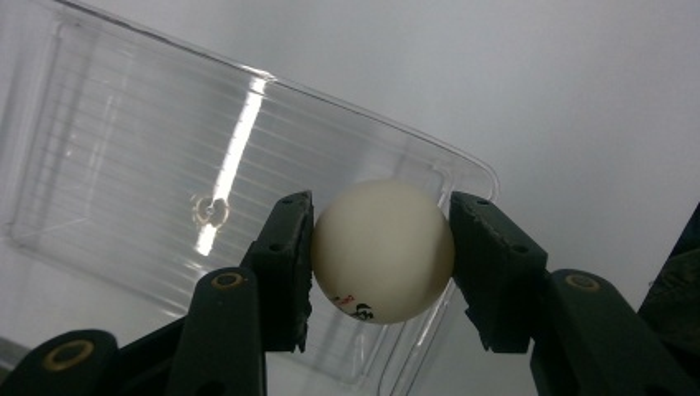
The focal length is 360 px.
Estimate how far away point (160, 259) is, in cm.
23.0
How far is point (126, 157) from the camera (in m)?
0.22
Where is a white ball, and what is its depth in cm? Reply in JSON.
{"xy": [372, 269], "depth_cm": 8.2}
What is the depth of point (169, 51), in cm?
21.2
